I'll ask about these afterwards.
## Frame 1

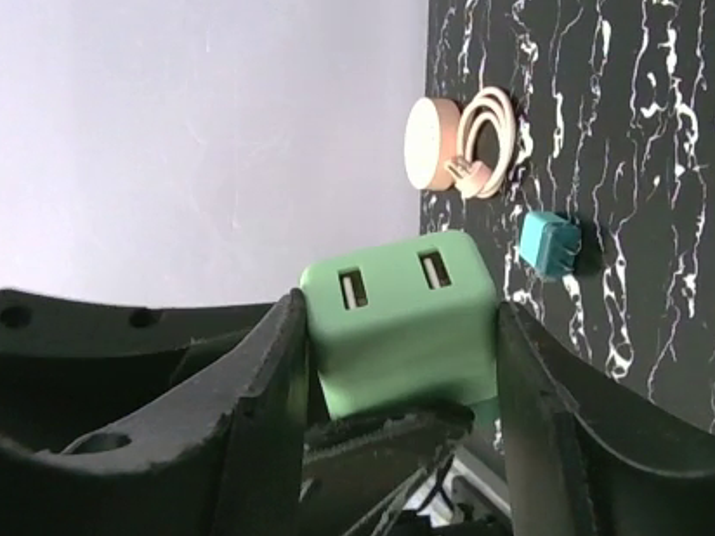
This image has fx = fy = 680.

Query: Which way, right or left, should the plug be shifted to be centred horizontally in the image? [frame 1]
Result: left
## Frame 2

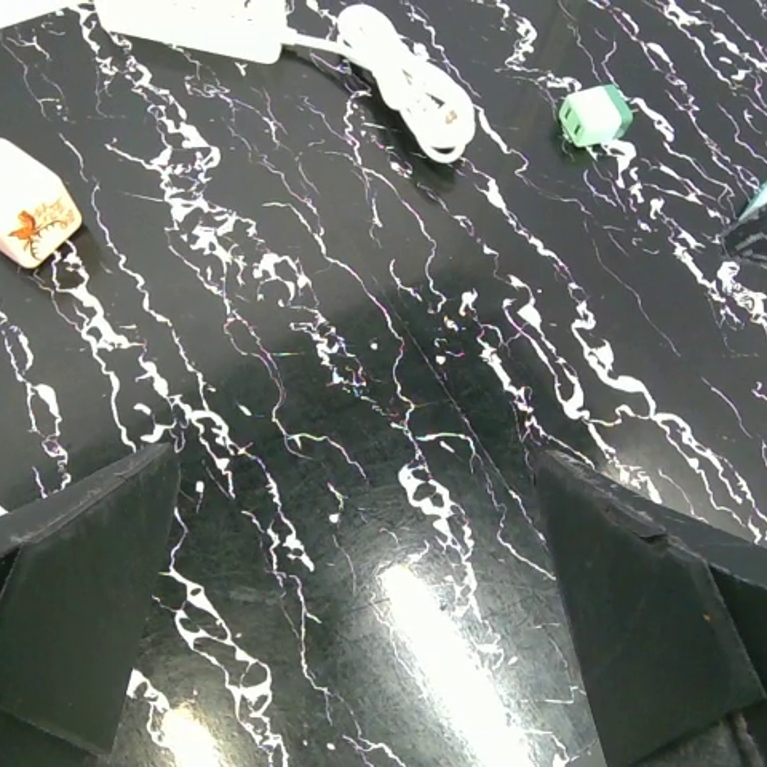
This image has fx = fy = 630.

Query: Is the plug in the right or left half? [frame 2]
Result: right
